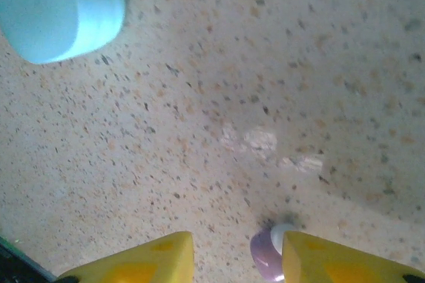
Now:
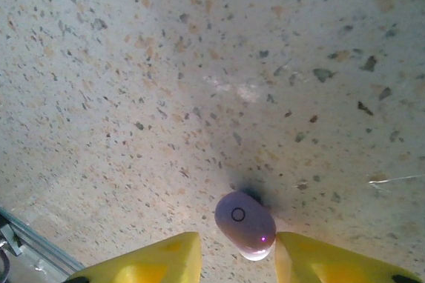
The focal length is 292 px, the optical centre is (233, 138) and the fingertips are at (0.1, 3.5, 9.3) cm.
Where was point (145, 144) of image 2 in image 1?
[181, 208]
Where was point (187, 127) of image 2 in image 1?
[212, 195]
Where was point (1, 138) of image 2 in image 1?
[60, 209]
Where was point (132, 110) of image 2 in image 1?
[171, 184]
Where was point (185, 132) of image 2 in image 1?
[210, 198]
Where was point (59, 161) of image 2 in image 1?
[109, 226]
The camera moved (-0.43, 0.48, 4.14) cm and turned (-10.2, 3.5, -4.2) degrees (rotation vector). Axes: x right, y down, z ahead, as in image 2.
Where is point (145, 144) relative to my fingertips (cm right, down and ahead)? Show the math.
In image 1: (181, 208)
Lens distortion: small
Without the rotation = (181, 208) rotated by (10.2, -3.5, 4.2) degrees = (161, 151)
Disparity in x = 161 − 145 = 16 px
Pixels from centre = 161 − 233 = -72 px
Depth = (focal length × move right − pixels from centre × move ahead) / disparity = (292 × (-0.43) − (-72) × 4.14) / 16 = (-125.56 − (-298.08)) / 16 = 172.52 / 16 = 10.8 cm
Right of the camera = (x − centre x) × depth / focal length = (145 − 233) × 10.8 / 292 = -3.3 cm
Down from the camera = (y − centre y) × depth / focal length = (144 − 138) × 10.8 / 292 = 0.2 cm
Offset = (right, down, depth) − fingertips = (-3.3, 0.2, 10.8) − (0.1, 3.5, 9.3) = (-3.4, -3.3, 1.5) cm
Is that point where the fingertips would close? no
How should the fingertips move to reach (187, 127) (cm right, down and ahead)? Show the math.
In image 1: (212, 195)
Lens distortion: small
Without the rotation = (212, 195) rotated by (10.2, -3.5, 4.2) degrees = (192, 140)
Disparity in y = 140 − 127 = 13 px
Pixels from centre = 140 − 138 = 2 px
Depth = (focal length × move down − pixels from centre × move ahead) / disparity = (292 × 0.48 − 2 × 4.14) / 13 = (140.16 − 8.28) / 13 = 131.88 / 13 = 10.1 cm
Right of the camera = (x − centre x) × depth / focal length = (187 − 233) × 10.1 / 292 = -1.6 cm
Down from the camera = (y − centre y) × depth / focal length = (127 − 138) × 10.1 / 292 = -0.4 cm
Offset = (right, down, depth) − fingertips = (-1.6, -0.4, 10.1) − (0.1, 3.5, 9.3) = (-1.7, -3.9, 0.8) cm
Is that point where the fingertips would close? no
